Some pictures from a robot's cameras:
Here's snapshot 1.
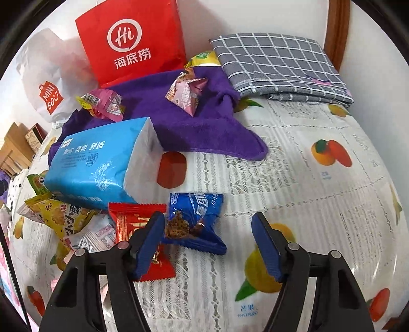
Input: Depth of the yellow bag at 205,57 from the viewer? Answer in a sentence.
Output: The range from the camera to the yellow bag at 205,57 is 28.9 cm.
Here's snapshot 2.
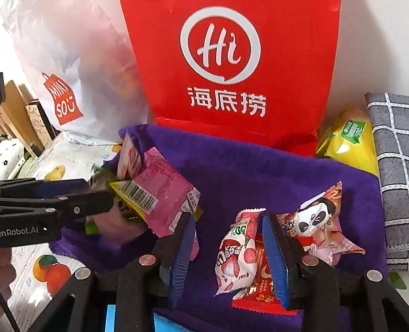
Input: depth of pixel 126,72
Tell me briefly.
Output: The distance between the lens and pixel 126,72 is 28.9 cm.
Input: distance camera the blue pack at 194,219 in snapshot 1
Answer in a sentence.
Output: The depth of the blue pack at 194,219 in snapshot 1 is 12.6 cm.
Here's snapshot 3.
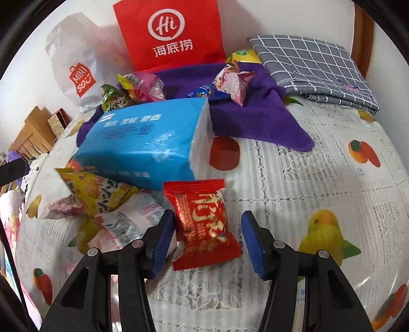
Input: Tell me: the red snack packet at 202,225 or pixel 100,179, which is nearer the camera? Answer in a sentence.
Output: Of the red snack packet at 202,225 and pixel 100,179, the camera is closer to the red snack packet at 202,225.
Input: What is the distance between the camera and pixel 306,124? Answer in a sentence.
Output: From where the picture was taken, pixel 306,124 is about 19.2 cm away.
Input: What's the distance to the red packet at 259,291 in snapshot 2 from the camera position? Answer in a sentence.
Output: Relative to the camera, the red packet at 259,291 in snapshot 2 sits at a depth of 15.0 cm.
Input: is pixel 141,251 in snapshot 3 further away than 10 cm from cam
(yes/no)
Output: No.
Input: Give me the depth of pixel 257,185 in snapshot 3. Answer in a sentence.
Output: The z-distance from the camera to pixel 257,185 in snapshot 3 is 15.0 cm.
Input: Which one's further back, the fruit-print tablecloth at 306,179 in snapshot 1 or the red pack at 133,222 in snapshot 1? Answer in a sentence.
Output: Of the pair the fruit-print tablecloth at 306,179 in snapshot 1 and the red pack at 133,222 in snapshot 1, the one farther out is the fruit-print tablecloth.
